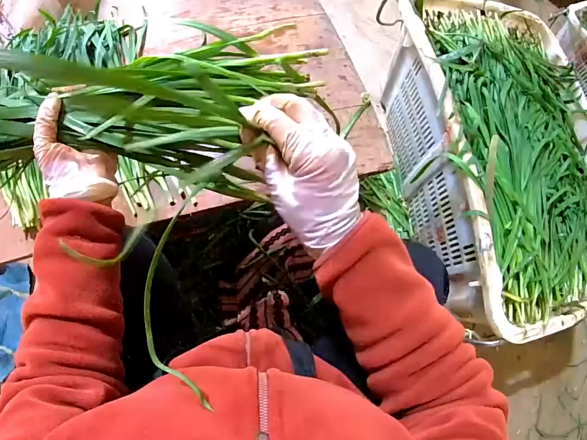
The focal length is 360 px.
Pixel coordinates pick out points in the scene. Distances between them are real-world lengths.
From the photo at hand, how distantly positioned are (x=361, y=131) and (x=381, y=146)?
0.038 metres

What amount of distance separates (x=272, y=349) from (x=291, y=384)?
5.89 inches

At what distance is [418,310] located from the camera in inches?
11.20

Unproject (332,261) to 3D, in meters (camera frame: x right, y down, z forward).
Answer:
(0.030, 0.031, 0.277)

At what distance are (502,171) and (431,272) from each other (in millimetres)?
300

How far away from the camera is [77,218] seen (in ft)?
0.873

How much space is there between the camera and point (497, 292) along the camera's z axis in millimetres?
496

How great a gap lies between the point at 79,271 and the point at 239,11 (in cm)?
55.2

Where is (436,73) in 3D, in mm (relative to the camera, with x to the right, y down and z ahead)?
(264, -254, 573)

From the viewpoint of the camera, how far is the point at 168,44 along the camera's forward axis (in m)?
0.554

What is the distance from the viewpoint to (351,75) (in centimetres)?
56.8

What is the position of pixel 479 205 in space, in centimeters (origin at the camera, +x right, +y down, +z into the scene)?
(30.1, -2.8, 52.8)

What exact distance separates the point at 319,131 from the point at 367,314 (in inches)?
5.77

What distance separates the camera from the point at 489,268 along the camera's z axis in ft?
1.656

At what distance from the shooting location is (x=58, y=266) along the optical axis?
26.2 centimetres

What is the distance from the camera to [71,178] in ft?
0.905

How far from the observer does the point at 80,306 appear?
0.269m
